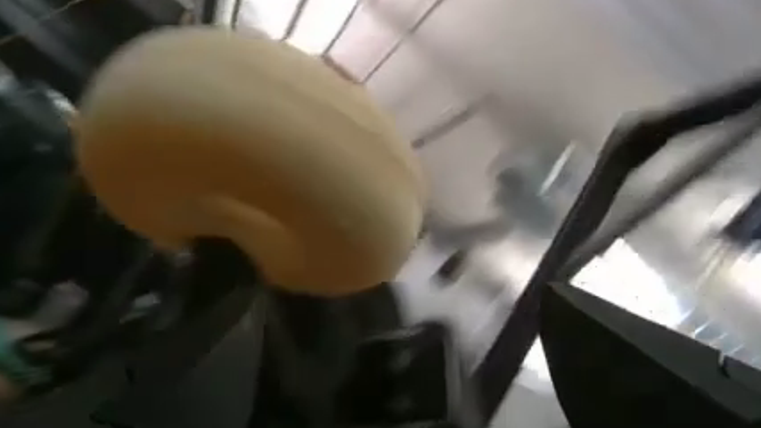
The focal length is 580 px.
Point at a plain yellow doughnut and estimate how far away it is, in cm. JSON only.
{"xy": [239, 148], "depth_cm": 10.7}
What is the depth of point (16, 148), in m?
4.569
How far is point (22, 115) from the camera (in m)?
4.613
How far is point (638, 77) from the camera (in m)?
2.115
